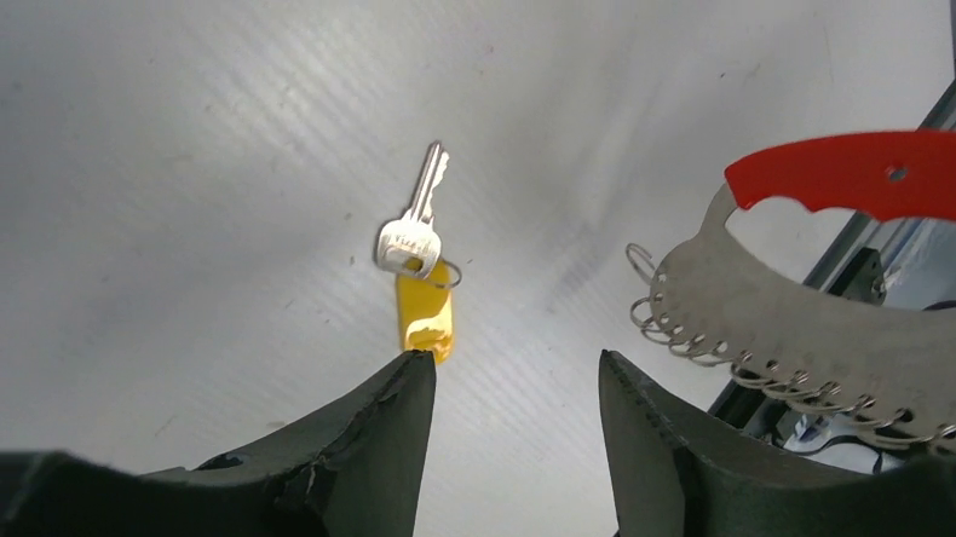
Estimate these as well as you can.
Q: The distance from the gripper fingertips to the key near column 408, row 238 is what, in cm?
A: That's about 8.3 centimetres.
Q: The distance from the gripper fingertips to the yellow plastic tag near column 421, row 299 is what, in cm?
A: That's about 8.2 centimetres.
